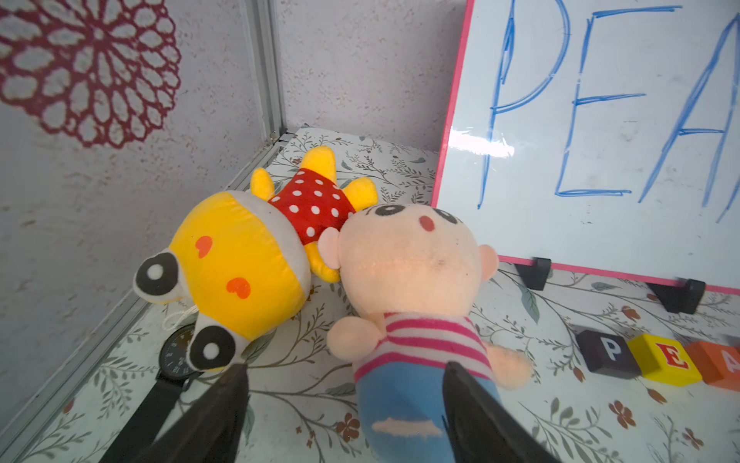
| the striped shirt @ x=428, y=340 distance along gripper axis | 45 millimetres |
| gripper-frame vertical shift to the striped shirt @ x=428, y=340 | 33 millimetres down |
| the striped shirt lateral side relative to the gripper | right |
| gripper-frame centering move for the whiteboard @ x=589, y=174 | 223 millimetres right, then 22 millimetres up |
